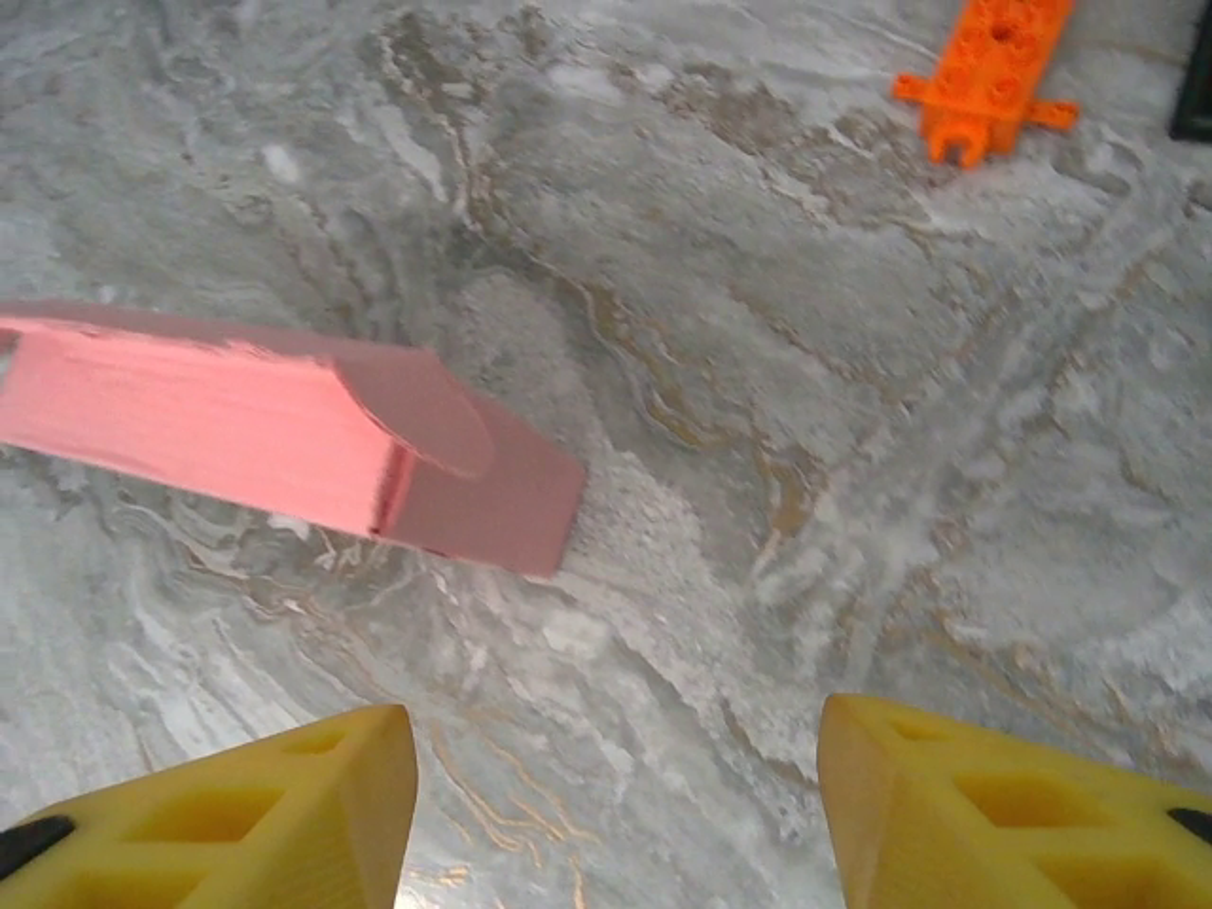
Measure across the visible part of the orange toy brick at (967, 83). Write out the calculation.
True size ≈ 4.7 cm
Edges: (892, 88), (1038, 80)
Apparent size = √((1038 − 892)² + (88 − 80)²) = 146 px
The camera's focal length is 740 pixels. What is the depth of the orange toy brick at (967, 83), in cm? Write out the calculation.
Depth = focal length × true size ÷ apparent size = 740 × 4.7 ÷ 146 = 23.8 cm
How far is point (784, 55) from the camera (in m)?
0.29
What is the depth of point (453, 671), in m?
0.27
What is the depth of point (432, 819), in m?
0.25
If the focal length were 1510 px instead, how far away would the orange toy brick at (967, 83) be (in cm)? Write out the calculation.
Depth = focal length × true size ÷ apparent size = 1510 × 4.7 ÷ 146 = 48.6 cm
